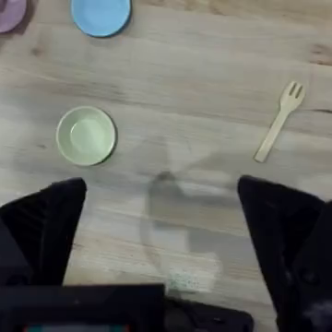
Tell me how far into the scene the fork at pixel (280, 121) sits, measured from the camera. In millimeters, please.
436 millimetres
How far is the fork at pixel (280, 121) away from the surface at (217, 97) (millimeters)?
86 millimetres
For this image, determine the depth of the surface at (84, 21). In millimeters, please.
448 millimetres
